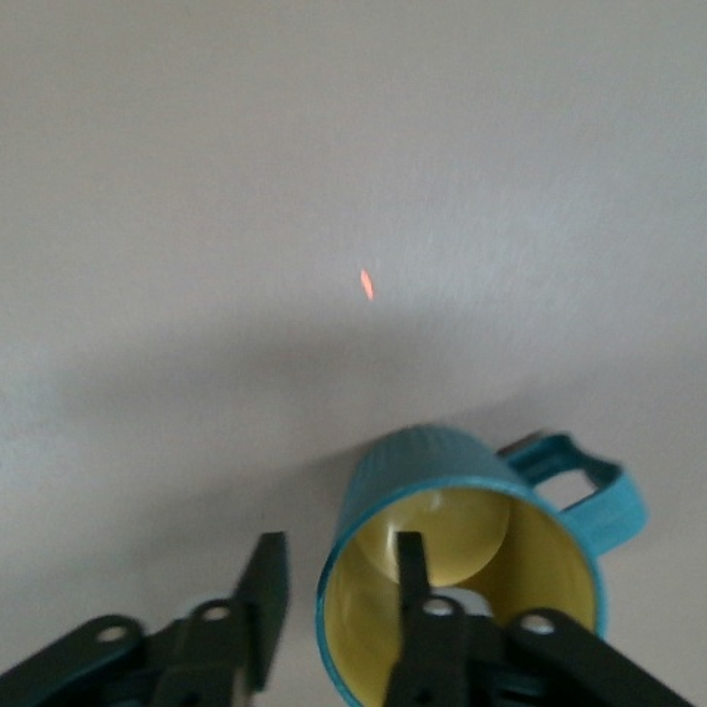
[INFO] end-effector offset to the cup at 404,472: right by 0.019 m, up by 0.022 m and forward by 0.017 m
